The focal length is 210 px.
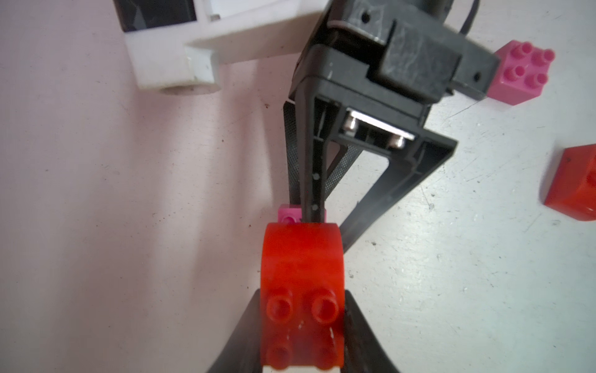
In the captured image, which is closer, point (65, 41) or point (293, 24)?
point (293, 24)

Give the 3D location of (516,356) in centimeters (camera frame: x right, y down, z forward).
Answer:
(17.6, 13.0, 16.7)

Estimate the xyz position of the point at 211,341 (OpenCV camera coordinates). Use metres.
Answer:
(-0.072, 0.123, 0.173)

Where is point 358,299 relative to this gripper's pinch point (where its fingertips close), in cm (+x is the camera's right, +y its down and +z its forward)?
(4.9, 3.8, 7.6)

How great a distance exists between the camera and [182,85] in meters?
0.095

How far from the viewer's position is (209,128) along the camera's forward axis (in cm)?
17.6

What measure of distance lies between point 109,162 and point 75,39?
105mm

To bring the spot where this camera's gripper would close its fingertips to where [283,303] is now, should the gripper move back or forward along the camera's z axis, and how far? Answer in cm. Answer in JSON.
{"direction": "back", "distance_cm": 2.3}

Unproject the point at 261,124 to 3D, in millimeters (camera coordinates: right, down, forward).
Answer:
(-30, -47, 174)

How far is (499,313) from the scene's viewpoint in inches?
6.62

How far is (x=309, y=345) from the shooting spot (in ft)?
0.240

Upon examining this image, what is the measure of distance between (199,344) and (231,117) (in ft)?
0.586

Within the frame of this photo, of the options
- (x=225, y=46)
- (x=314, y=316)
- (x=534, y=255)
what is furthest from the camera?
(x=534, y=255)

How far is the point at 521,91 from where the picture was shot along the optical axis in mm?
154

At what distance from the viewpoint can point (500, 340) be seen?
168 millimetres

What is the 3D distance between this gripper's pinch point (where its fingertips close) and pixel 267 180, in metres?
0.098

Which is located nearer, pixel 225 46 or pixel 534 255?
pixel 225 46

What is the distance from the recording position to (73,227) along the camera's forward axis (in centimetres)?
17.8

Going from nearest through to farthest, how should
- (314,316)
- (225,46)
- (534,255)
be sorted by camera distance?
(314,316) < (225,46) < (534,255)

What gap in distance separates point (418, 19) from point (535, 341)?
0.247m

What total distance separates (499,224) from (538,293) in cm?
6.0

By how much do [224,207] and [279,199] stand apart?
0.152 ft

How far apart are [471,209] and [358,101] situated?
160 millimetres

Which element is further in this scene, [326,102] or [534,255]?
[534,255]

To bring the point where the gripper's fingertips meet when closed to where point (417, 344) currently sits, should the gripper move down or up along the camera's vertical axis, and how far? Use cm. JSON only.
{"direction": "down", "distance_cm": 7.2}

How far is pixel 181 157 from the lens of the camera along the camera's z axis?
0.176 metres

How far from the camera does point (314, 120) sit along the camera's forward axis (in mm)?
81
